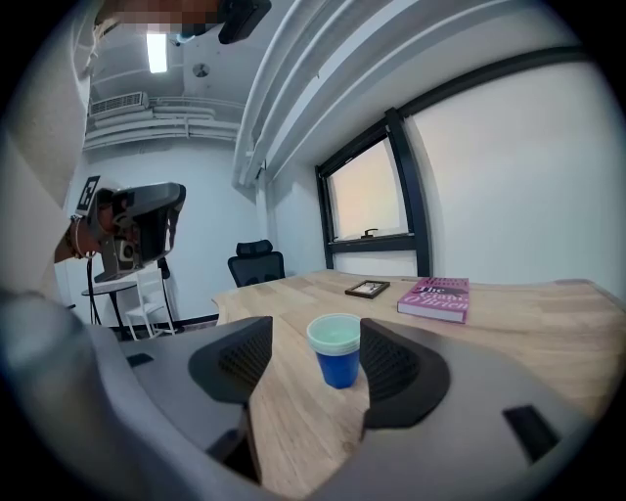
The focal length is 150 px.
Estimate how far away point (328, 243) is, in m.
1.49
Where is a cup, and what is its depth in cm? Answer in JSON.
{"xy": [336, 351], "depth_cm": 13.6}
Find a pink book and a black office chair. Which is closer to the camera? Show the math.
Pink book: at (434, 295), depth ~ 30.4 cm
Black office chair: at (257, 263), depth ~ 132.6 cm
Depths: 30.4 < 132.6
Answer: pink book
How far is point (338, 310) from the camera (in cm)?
40.0
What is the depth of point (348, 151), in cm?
113.1
